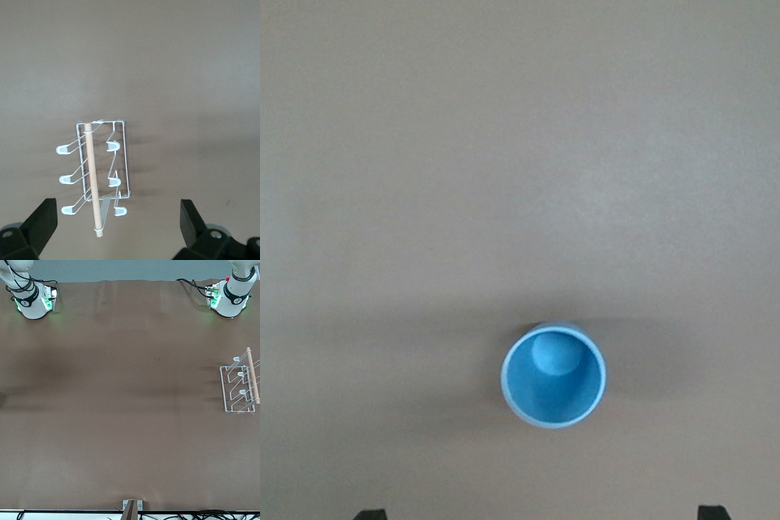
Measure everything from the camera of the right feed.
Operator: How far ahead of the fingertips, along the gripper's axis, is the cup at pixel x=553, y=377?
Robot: Around 0.326 meters.
